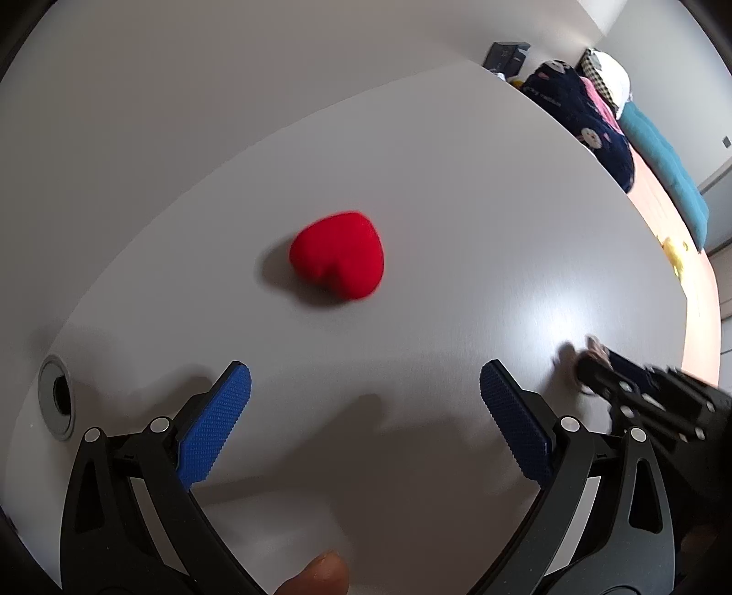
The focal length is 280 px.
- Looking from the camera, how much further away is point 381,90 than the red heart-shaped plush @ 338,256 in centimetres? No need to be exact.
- About 8 cm
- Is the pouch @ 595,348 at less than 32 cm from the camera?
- Yes
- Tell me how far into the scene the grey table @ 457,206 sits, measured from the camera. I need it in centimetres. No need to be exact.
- About 19 cm
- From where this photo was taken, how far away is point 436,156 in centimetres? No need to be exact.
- About 20 cm
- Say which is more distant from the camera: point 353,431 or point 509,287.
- Point 509,287
